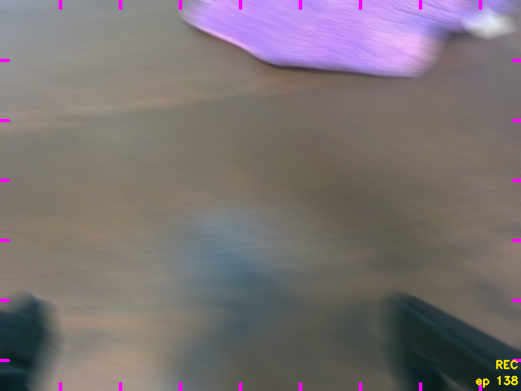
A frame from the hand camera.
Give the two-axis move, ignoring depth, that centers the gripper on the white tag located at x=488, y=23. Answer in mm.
236 millimeters to the right; 80 millimeters up
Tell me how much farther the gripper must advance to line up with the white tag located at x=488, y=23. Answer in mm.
265 millimeters
